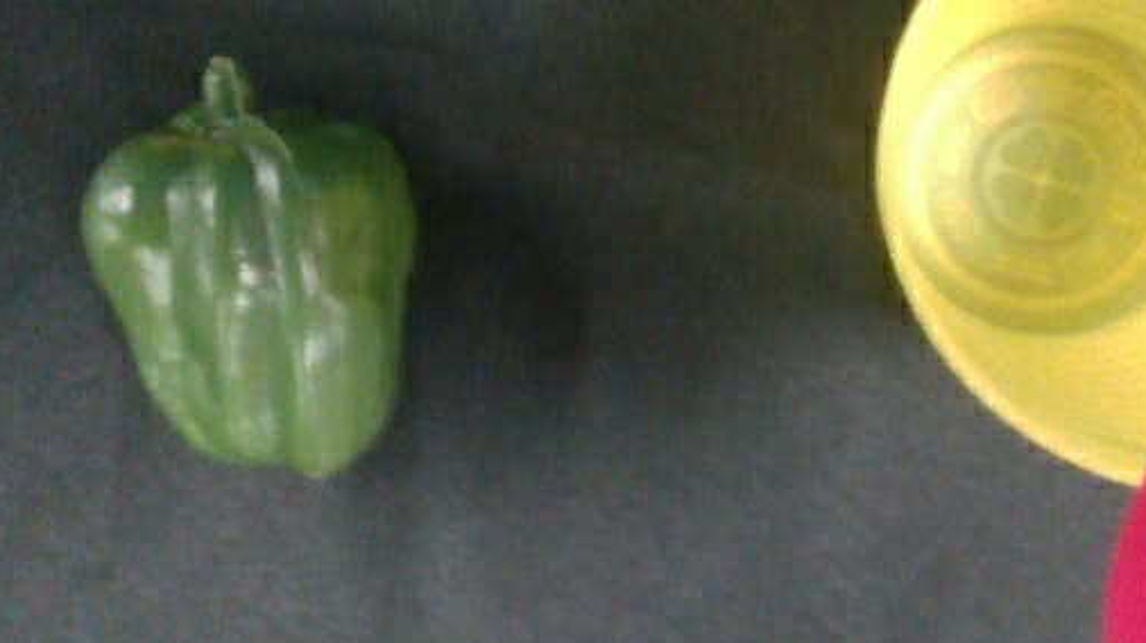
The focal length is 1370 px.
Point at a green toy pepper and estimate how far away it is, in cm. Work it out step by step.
Pixel: (247, 238)
Endpoints: (86, 191), (398, 347)
Size in the image = sqrt((398 - 86)^2 + (347 - 191)^2) = 349 px
True size ≈ 5.3 cm
Depth = focal length * true size / size in the image = 1370 * 5.3 / 349 = 20.8 cm
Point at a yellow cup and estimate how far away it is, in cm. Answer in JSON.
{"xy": [1144, 150], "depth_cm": 24.0}
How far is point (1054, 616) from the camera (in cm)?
24.2
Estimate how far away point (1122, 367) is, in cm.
22.4
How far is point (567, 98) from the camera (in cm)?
24.4
